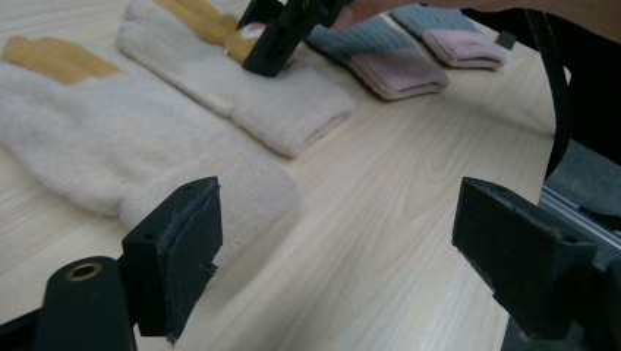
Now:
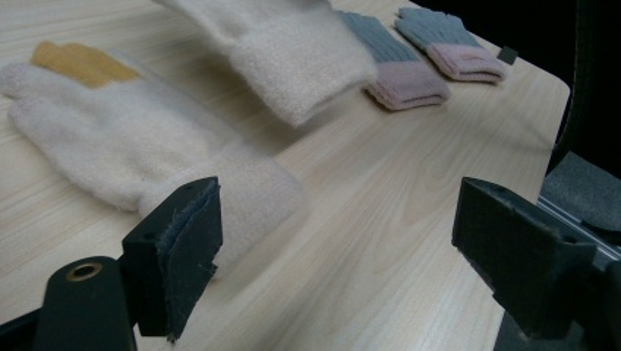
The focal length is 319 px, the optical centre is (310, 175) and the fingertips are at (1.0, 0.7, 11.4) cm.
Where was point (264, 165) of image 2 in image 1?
[255, 162]
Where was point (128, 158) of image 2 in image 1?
[106, 159]
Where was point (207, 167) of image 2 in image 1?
[193, 166]
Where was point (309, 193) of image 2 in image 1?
[303, 190]
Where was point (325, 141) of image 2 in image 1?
[319, 134]
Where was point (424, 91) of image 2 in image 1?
[421, 79]
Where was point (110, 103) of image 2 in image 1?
[87, 100]
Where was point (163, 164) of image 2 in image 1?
[145, 165]
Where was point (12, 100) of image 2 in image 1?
out of view
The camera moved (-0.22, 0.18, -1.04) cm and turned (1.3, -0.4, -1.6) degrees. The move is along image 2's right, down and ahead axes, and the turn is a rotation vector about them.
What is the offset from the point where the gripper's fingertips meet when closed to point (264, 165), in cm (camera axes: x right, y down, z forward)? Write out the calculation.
Match in image 1: (255, 162)
Lens distortion: small
With the camera's turn undone = (255, 162) rotated by (-1.3, 0.4, 1.6) degrees = (258, 168)
Disparity in x = 258 − 264 = -6 px, too small to triangulate
Estimated depth ≈ 18.5 cm
Right of the camera = (x − centre x) × depth ÷ focal length = (264 − 310) × 18.5 ÷ 319 = -2.7 cm
Down from the camera = (y − centre y) × depth ÷ focal length = (165 − 175) × 18.5 ÷ 319 = -0.6 cm
Offset = (right, down, depth) − fingertips = (-2.7, -0.6, 18.5) − (1.0, 0.7, 11.4) = (-3.7, -1.3, 7.1) cm
Would closing now pinch that exact spot? no
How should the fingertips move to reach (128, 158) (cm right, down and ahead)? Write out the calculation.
Match in image 1: (106, 159)
Lens distortion: small
With the camera's turn undone = (106, 159) rotated by (-1.3, 0.4, 1.6) degrees = (110, 161)
Disparity in x = 110 − 128 = -18 px
Pixels from centre = 110 − 310 = -200 px
Depth = (focal length × move right − pixels from centre × move ahead) ÷ disparity = (319 × (-0.22) − (-200) × (-1.04)) ÷ (-18) = (-70.18 − 208) ÷ (-18) = -278.18 ÷ (-18) = 15.5 cm
Right of the camera = (x − centre x) × depth ÷ focal length = (128 − 310) × 15.5 ÷ 319 = -8.8 cm
Down from the camera = (y − centre y) × depth ÷ focal length = (158 − 175) × 15.5 ÷ 319 = -0.8 cm
Offset = (right, down, depth) − fingertips = (-8.8, -0.8, 15.5) − (1.0, 0.7, 11.4) = (-9.8, -1.5, 4.1) cm
Would closing now pinch that exact spot? no
